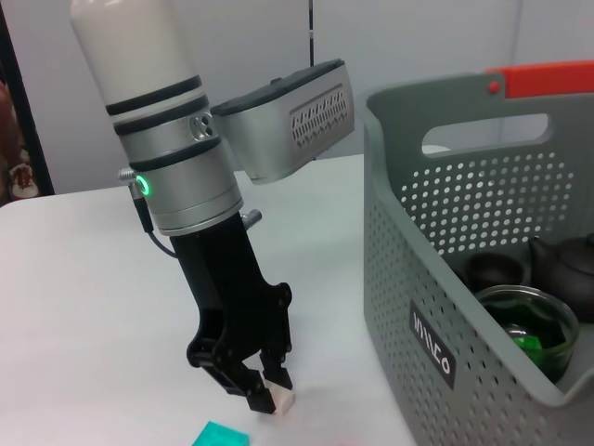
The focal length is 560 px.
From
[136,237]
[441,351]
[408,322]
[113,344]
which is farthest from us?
[136,237]

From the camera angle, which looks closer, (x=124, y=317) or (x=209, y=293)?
(x=209, y=293)

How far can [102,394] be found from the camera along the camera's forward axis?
1.416 ft

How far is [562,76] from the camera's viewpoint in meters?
0.450

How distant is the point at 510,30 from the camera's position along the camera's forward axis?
0.843 meters

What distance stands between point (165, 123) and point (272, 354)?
0.578 ft

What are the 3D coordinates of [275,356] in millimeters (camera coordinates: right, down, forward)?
(-19, 90, 388)

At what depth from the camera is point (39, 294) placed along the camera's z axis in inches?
21.21

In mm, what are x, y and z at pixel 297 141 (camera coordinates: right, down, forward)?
(-3, -49, 327)

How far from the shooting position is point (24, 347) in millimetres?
478

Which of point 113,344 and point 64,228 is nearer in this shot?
point 113,344

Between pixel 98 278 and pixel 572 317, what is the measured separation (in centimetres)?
42.1

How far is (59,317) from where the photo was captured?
0.509 m

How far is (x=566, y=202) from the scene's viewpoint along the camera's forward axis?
19.91 inches

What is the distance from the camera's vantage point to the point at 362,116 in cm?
36.5

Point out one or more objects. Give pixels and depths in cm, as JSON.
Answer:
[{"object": "small cream block", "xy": [283, 400], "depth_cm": 41.0}]

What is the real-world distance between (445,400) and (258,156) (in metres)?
0.171

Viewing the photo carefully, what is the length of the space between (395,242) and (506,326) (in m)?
0.165
